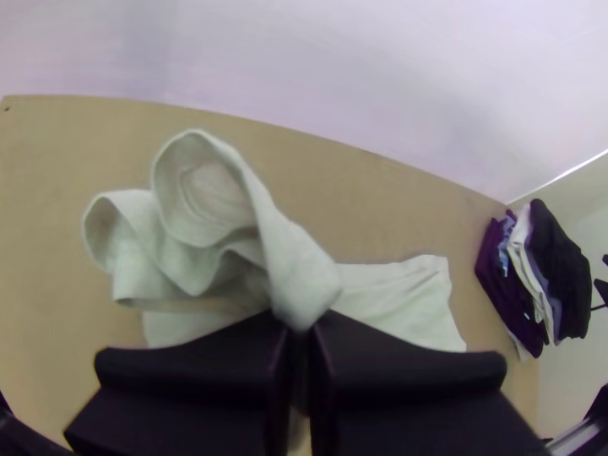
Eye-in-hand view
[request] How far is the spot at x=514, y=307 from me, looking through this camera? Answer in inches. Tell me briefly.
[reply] The depth of the spot at x=514, y=307 is 19.4 in.
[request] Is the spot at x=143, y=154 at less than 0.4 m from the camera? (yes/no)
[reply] Yes
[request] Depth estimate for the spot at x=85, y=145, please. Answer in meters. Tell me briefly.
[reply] In this image, the depth of the spot at x=85, y=145 is roughly 0.259 m.
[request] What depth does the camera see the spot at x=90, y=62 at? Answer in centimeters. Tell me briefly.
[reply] The estimated depth of the spot at x=90, y=62 from the camera is 32.3 cm.
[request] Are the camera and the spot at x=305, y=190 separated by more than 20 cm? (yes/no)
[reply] Yes
